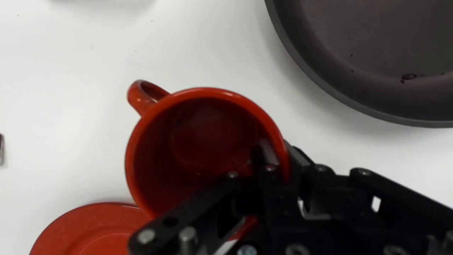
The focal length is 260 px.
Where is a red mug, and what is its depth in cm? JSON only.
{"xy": [202, 126], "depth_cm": 19.9}
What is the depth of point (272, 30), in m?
0.279
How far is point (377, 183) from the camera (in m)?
0.116
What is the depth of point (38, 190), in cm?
34.1
